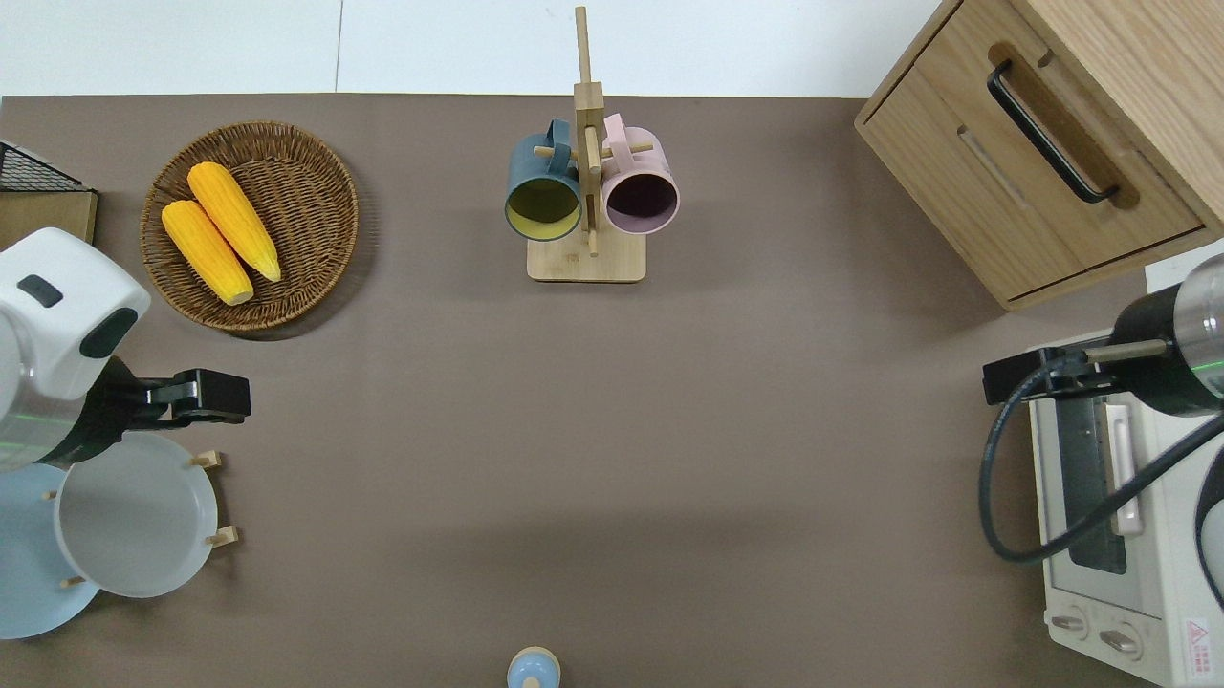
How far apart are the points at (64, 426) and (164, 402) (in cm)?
8.2
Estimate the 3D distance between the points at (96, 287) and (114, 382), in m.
0.07
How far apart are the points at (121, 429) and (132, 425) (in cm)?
3.4
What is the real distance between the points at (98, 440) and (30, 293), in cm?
9.8
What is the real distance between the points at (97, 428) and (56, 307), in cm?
8.2
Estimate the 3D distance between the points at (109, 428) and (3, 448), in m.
0.07
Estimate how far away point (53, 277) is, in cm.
33.8
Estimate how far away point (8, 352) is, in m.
0.30
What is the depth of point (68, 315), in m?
0.33
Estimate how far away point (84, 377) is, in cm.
34.5
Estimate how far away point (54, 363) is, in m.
0.32
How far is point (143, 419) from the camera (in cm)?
43.5
